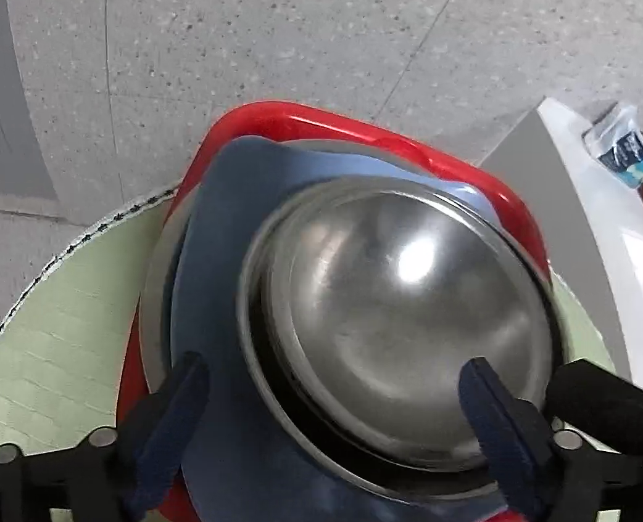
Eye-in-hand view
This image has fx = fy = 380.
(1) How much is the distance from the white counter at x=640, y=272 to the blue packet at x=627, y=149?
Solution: 38.6 centimetres
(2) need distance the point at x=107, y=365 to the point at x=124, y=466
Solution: 16.6 centimetres
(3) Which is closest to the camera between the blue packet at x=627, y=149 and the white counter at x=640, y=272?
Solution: The white counter
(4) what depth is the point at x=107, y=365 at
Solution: 20.6 centimetres
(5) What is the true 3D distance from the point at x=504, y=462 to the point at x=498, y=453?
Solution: 0.4 centimetres
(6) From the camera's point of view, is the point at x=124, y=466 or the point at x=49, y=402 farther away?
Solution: The point at x=49, y=402
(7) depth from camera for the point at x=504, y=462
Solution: 7.8 centimetres
